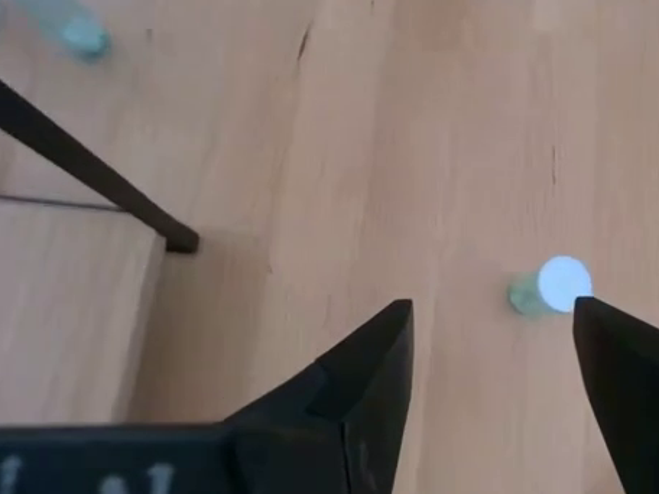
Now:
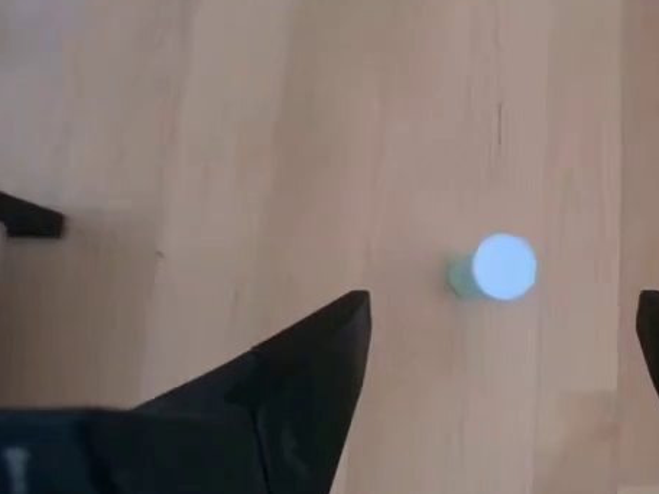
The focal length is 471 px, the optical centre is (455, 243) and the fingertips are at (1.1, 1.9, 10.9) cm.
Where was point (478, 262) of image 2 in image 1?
[541, 279]
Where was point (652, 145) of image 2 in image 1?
out of view
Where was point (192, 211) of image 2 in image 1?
[297, 235]
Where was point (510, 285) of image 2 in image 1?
[568, 300]
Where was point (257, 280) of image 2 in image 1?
[348, 293]
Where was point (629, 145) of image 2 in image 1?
out of view
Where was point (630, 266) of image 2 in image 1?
out of view
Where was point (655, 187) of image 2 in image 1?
out of view
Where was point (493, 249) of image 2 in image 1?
[555, 268]
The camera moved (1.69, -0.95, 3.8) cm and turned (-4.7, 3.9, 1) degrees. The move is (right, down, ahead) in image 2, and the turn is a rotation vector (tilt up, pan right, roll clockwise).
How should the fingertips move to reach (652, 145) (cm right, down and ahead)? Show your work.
Match in image 1: out of view, so can't triangulate
Estimated depth ≈ 28.4 cm
Right of the camera ≈ 12.0 cm
Down from the camera ≈ -6.0 cm
Offset = (right, down, depth) − fingertips = (12.0, -6.0, 28.4) − (1.1, 1.9, 10.9) = (10.9, -7.9, 17.5) cm
Would closing now pinch that exact spot? no
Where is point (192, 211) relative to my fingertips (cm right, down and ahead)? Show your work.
Match in image 1: (297, 235)
Lens distortion: small
Corrected for the turn = (297, 235) rotated by (4.7, -3.9, -1) degrees = (259, 199)
Shift in x = 259 − 192 = 67 px
Pixels from centre = 259 − 455 = -196 px
Depth = (focal length × move right − pixels from centre × move ahead) ÷ shift = (471 × 1.69 − (-196) × 3.8) ÷ 67 = (795.99 − (-744.8)) ÷ 67 = 1540.79 ÷ 67 = 23.0 cm
Right of the camera = (x − centre x) × depth ÷ focal length = (192 − 455) × 23.0 ÷ 471 = -12.8 cm
Down from the camera = (y − centre y) × depth ÷ focal length = (211 − 243) × 23.0 ÷ 471 = -1.6 cm
Offset = (right, down, depth) − fingertips = (-12.8, -1.6, 23.0) − (1.1, 1.9, 10.9) = (-13.9, -3.5, 12.1) cm
Would closing now pinch that exact spot? no
